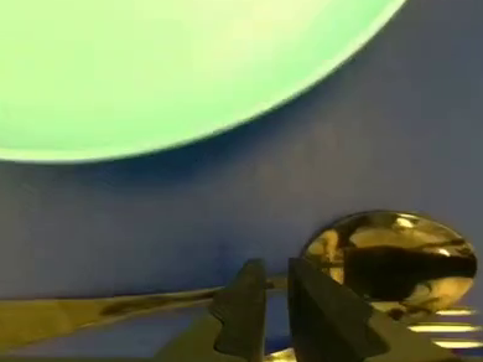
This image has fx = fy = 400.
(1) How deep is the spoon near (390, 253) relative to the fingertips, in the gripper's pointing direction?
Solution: Along where the gripper points, the separation between its tips and the spoon near (390, 253) is 2.7 cm.
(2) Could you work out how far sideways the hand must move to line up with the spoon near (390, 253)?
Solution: The TCP must translate sideways to align with the spoon near (390, 253), by 4.3 cm right.
